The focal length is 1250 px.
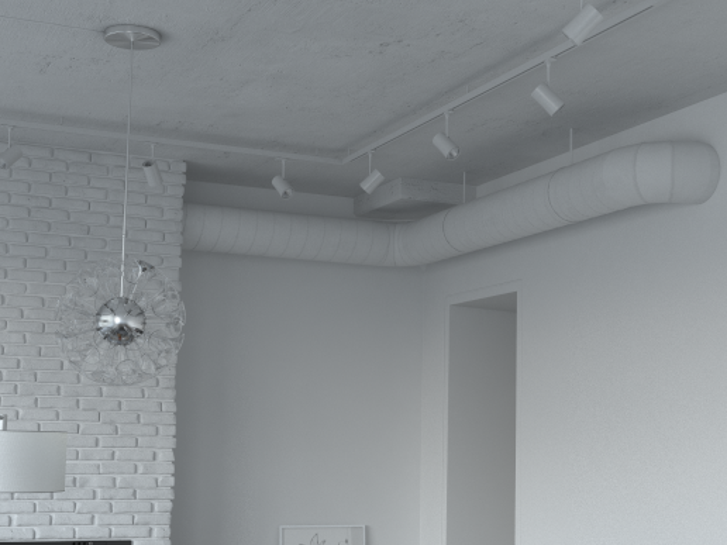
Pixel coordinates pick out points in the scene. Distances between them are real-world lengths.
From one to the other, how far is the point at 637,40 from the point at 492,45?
63 centimetres

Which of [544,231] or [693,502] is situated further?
[544,231]

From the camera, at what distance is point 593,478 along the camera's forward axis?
23.0 ft

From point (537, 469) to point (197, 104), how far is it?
9.79ft

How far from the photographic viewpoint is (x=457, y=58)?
5.79 meters

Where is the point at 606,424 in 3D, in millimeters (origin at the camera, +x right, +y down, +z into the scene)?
(1359, 851, 6934)

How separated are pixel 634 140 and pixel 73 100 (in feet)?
9.98

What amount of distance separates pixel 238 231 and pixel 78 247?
3.52 feet

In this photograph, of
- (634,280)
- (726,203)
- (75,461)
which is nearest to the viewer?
(726,203)

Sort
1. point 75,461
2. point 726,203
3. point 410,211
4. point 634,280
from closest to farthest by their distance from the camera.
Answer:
point 726,203 < point 634,280 < point 75,461 < point 410,211

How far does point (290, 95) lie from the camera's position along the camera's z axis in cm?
646

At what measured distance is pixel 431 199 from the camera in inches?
332

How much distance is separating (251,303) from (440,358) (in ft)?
4.59

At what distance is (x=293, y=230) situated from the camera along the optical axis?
834 cm

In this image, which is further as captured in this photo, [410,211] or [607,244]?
[410,211]

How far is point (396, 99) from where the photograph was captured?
6487 mm

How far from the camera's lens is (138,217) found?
7834 millimetres

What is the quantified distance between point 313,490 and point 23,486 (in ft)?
15.6

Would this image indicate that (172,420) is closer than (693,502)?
No

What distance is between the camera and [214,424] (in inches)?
333

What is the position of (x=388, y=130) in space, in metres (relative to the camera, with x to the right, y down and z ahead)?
(0.14, -0.81, 7.13)

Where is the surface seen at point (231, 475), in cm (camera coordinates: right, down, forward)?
(-89, 138, 847)

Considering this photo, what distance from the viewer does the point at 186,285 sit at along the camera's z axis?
8.51m
